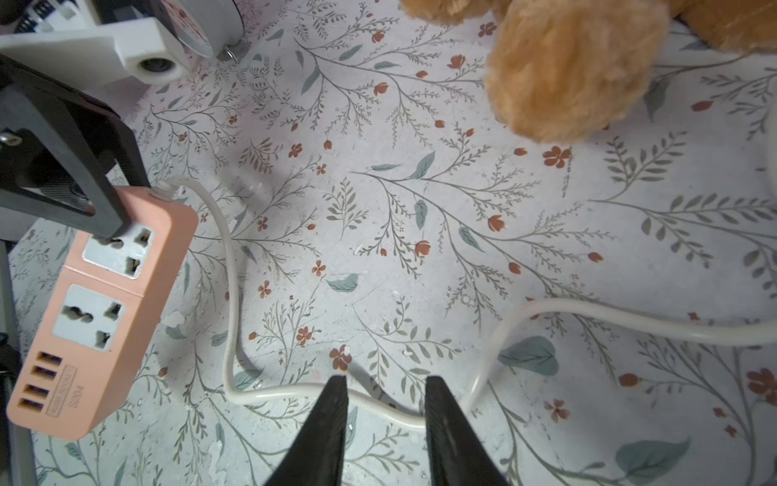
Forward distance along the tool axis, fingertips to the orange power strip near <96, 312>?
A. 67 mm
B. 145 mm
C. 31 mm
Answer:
A
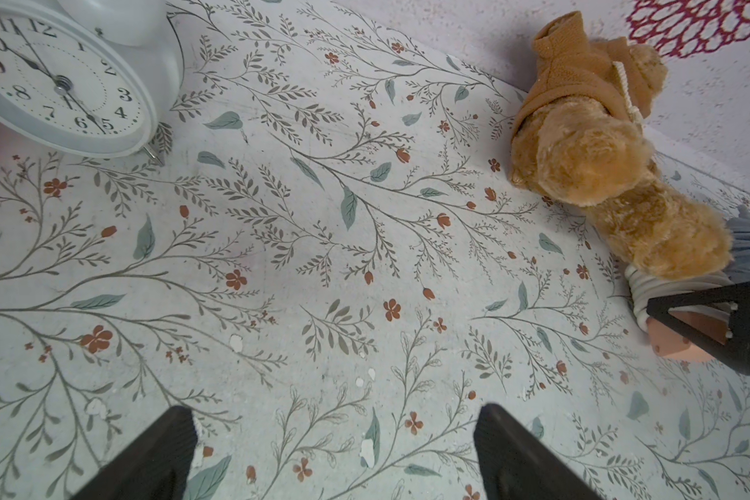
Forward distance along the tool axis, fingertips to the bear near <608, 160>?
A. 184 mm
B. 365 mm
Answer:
A
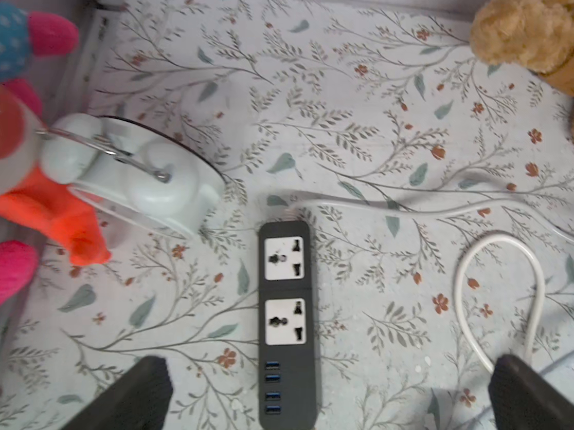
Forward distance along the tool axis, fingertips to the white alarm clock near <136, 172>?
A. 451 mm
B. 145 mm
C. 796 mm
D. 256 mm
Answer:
B
